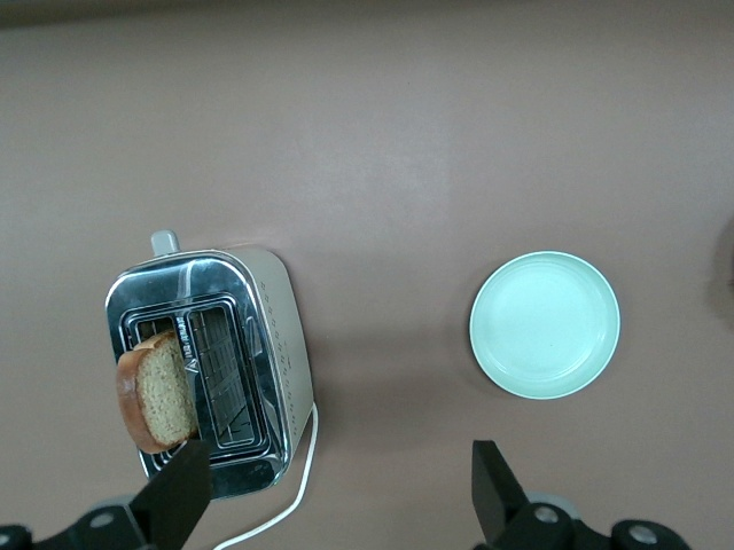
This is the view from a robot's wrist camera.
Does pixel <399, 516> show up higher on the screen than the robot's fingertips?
no

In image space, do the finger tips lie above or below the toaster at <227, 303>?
below

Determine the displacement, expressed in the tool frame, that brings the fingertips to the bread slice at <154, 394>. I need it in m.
left by 0.189 / down by 0.065 / forward by 0.237

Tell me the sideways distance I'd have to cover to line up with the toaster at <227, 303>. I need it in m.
left by 0.127

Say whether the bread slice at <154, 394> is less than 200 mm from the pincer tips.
no

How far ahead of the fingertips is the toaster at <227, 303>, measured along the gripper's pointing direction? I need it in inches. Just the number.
10.3

